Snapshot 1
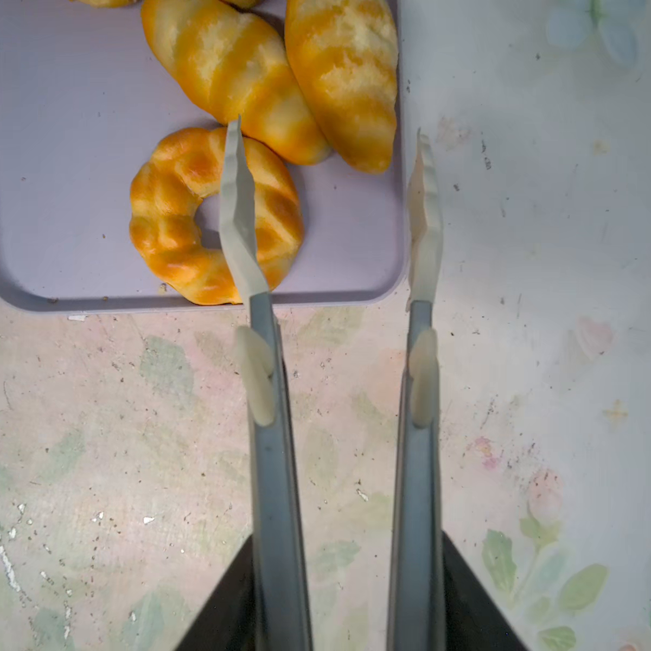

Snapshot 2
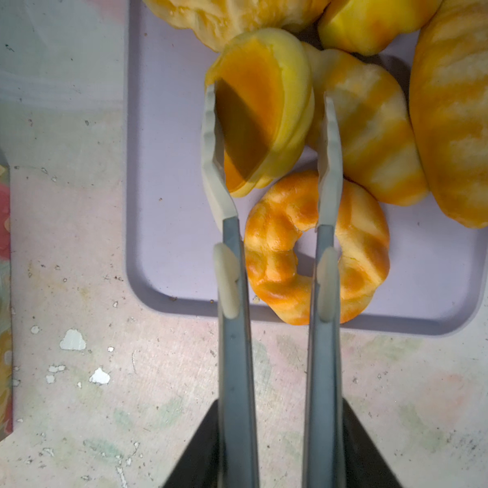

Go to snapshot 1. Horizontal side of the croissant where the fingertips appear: right
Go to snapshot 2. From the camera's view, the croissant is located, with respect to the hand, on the right.
